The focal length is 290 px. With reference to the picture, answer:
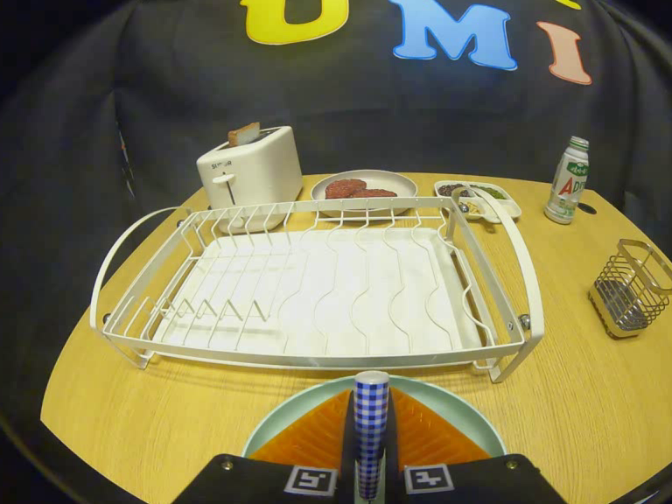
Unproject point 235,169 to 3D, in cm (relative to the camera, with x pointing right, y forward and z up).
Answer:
(-15.3, 39.9, 14.4)

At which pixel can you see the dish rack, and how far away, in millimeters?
[324, 286], 344 millimeters

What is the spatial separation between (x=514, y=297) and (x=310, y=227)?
321mm

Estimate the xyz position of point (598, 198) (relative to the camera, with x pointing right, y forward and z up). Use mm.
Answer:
(709, 533, 204)

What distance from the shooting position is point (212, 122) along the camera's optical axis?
69.8 cm

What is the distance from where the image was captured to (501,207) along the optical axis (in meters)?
0.217

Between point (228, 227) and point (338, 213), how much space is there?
0.175 meters

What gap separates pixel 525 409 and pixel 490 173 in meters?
0.769

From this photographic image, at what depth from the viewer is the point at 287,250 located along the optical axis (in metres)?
0.414

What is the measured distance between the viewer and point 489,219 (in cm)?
43.2

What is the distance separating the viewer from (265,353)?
19.4 cm

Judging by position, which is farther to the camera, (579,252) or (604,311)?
(579,252)

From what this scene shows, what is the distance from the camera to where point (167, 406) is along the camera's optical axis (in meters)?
0.219

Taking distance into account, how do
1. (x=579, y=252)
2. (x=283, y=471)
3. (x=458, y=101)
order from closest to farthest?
(x=283, y=471) → (x=579, y=252) → (x=458, y=101)

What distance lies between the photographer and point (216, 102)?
0.661m

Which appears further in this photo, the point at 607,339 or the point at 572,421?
the point at 607,339

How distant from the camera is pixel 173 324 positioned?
0.321 m

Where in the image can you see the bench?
[594, 391]

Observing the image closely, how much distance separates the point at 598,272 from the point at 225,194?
1.957 feet
